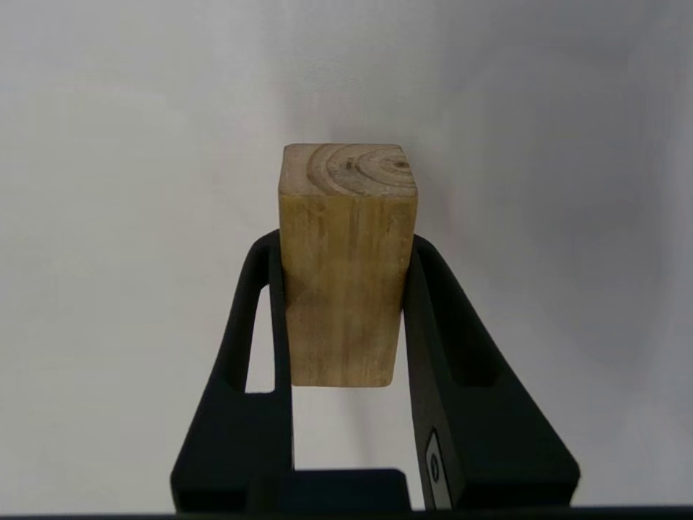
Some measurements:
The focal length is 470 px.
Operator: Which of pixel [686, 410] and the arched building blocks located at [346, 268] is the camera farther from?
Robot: pixel [686, 410]
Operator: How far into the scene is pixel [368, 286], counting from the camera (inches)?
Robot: around 4.4 inches
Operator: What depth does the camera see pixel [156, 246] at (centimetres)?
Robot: around 17.7 centimetres
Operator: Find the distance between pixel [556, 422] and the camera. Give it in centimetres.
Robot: around 18.7 centimetres
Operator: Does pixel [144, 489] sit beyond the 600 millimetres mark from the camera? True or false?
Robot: false
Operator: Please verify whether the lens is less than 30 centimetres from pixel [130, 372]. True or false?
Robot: true
